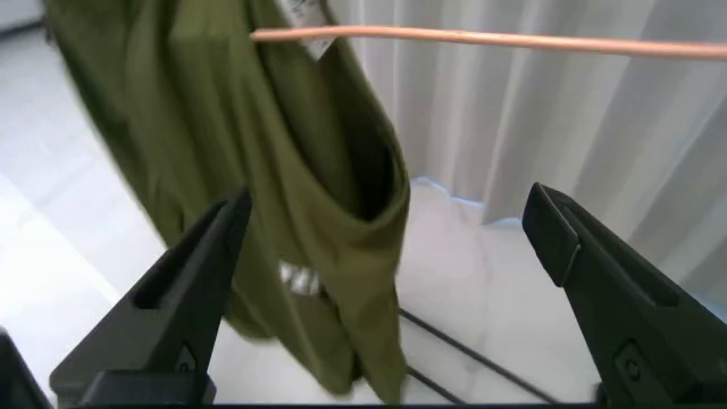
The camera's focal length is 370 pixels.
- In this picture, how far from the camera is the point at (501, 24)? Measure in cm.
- About 104cm from the camera.
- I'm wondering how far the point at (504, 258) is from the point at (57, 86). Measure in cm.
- I get 293cm.
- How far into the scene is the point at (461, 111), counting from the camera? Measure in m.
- Looks like 1.31m.
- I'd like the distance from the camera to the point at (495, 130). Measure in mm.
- It's about 1281mm away.
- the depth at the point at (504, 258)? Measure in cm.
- That's 132cm.
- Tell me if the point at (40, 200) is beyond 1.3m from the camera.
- yes
